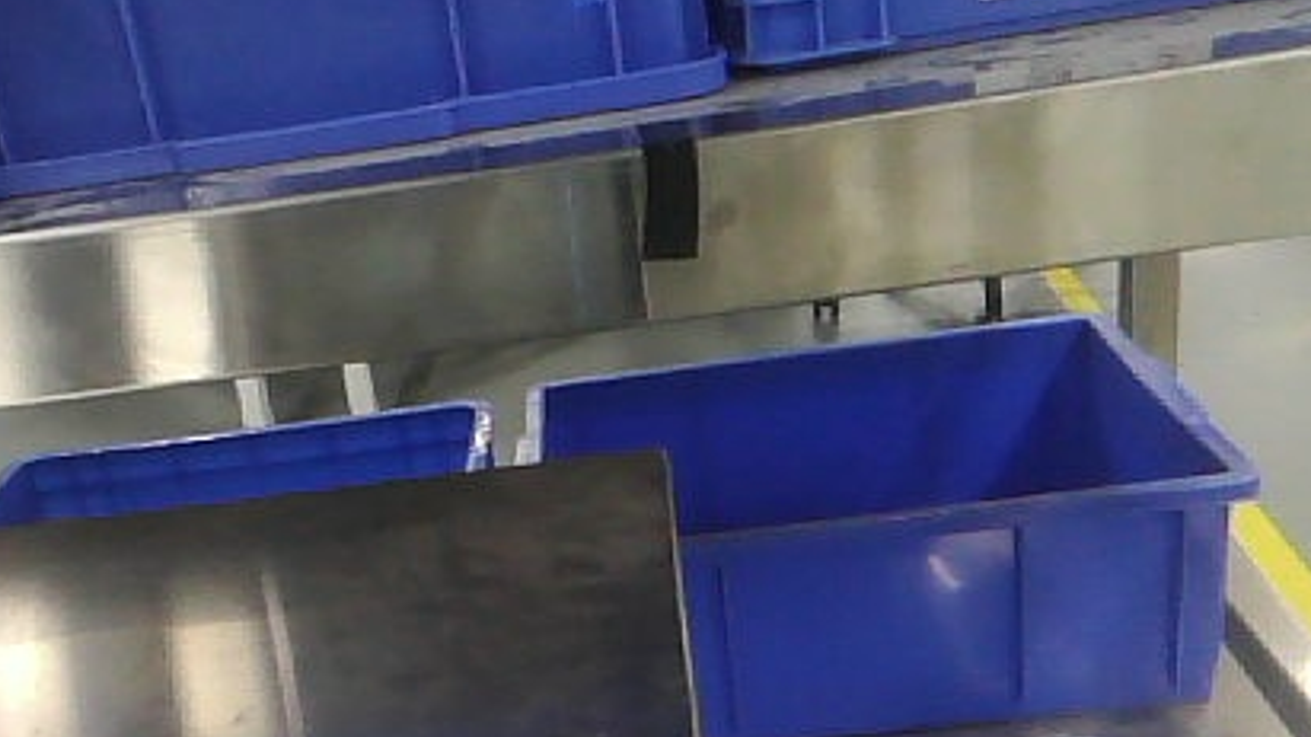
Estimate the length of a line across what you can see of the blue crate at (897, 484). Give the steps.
True size ~ 30.6 cm
Edge pixels: (881, 341), (924, 725)
Size in the image = sqrt((924 - 881)**2 + (725 - 341)**2) = 386 px
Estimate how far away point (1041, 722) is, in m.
1.128
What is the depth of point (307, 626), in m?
0.479
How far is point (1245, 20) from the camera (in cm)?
60.8
